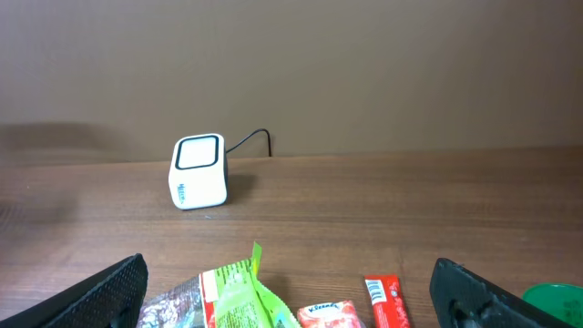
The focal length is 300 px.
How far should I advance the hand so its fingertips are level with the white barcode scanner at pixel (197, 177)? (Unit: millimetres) 346 millimeters.
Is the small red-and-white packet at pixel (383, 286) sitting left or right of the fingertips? Right.
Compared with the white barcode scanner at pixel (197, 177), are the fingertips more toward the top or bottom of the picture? Bottom.
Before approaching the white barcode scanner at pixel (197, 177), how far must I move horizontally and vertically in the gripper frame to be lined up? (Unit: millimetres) 148 millimeters left / 144 millimeters down.
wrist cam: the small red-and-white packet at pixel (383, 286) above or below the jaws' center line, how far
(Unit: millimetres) 171 millimeters down.
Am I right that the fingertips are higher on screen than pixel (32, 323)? Yes.
